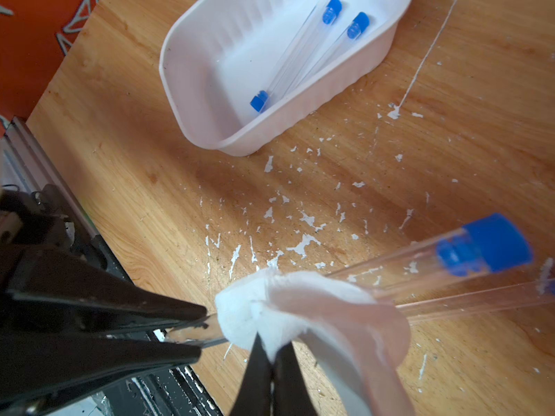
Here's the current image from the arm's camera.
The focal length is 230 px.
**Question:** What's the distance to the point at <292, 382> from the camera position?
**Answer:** 6.6cm.

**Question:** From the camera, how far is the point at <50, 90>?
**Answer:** 44.0cm.

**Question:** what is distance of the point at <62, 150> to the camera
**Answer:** 40.3cm.

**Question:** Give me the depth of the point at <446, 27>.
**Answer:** 23.3cm.

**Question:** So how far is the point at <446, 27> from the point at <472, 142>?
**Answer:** 11.5cm.

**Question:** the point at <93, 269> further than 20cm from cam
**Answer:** No.

